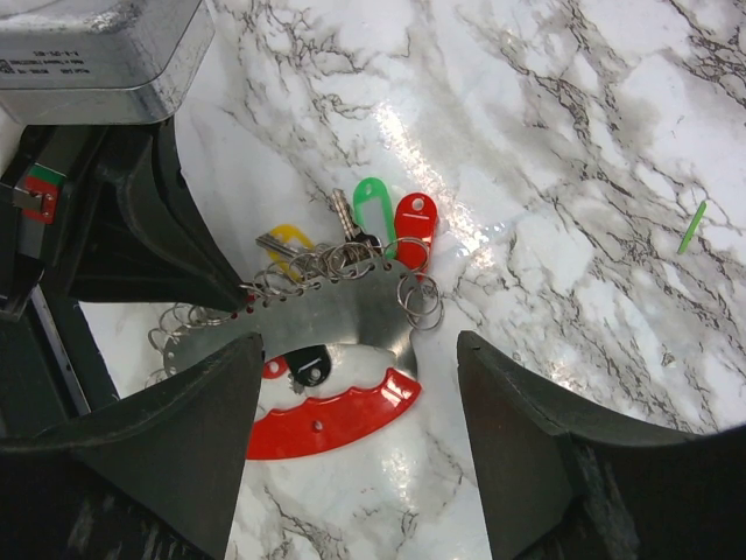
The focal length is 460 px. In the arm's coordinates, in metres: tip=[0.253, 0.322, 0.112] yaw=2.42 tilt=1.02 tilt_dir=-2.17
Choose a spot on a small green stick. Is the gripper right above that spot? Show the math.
Small green stick: at (692, 225)
Going straight down, the gripper lands at: (398, 343)
Gap right in the picture ~ 0.145 m
Gap up in the picture ~ 0.055 m
Picture right, in the arm's axes = (cos(yaw), sin(yaw)) = (cos(2.42), sin(2.42)) = (-0.751, 0.661)
Picture up, in the arm's axes = (-sin(yaw), cos(yaw)) = (-0.661, -0.751)
Move = gap right * picture right + gap up * picture up = 0.145 * (-0.751, 0.661) + 0.055 * (-0.661, -0.751) = (-0.145, 0.055) m
Goal = tip + move = (0.253, 0.322) + (-0.145, 0.055) = (0.108, 0.377) m
Distance to move = sqrt((-0.145)**2 + 0.055**2) = 0.155 m
Lined up (within 0.02 m)? 0.155 >= 0.02, so no
